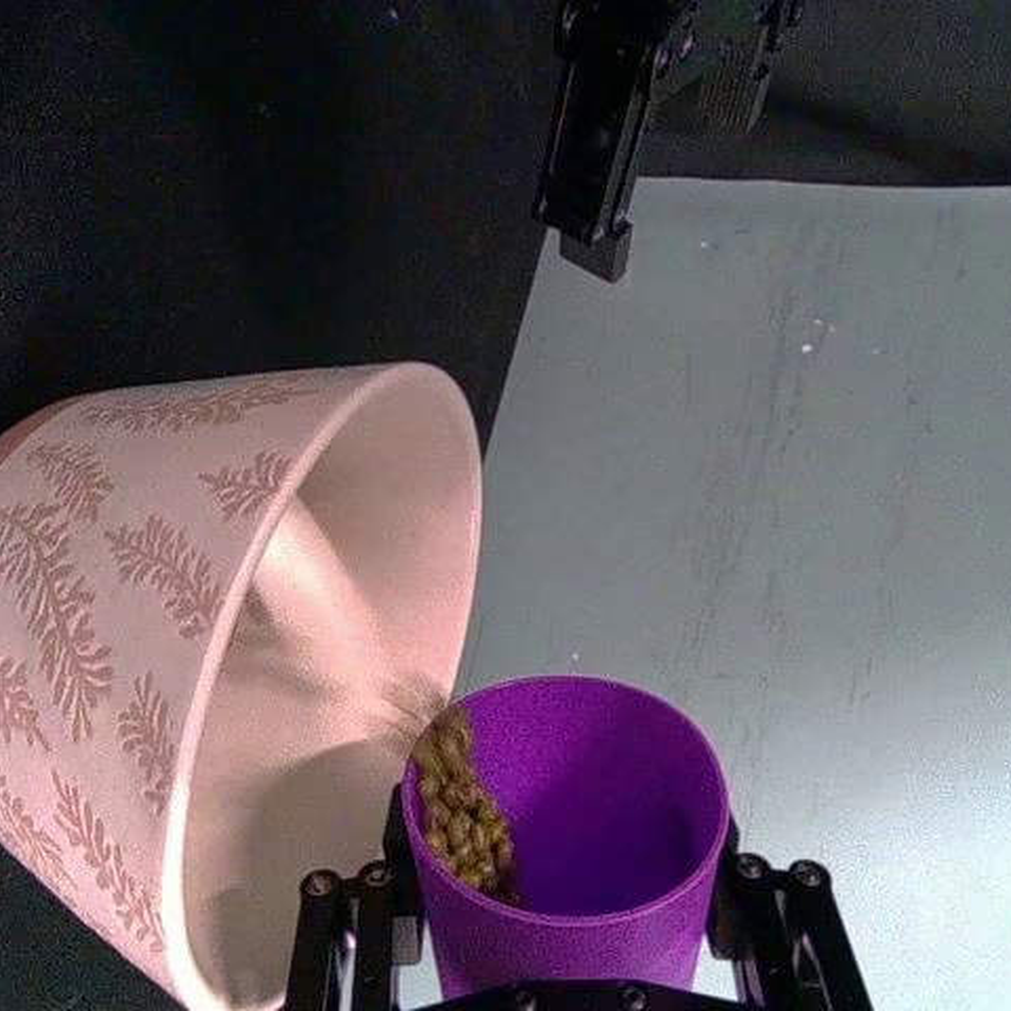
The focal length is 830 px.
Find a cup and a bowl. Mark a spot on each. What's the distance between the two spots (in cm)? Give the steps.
Cup: pixel (584, 830), depth ~ 16.7 cm
Bowl: pixel (144, 611), depth ~ 12.4 cm
Difference in the image plane ~ 8.6 cm
Depth difference = 16.7 - 12.4 = 4.3 cm
Total distance = sqrt(difference in the image plane**2 + depth difference**2) = sqrt(8.6**2 + 4.3**2) = 9.6 cm
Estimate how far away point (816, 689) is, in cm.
70.6
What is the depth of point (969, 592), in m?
0.69
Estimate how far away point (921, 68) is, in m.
0.68
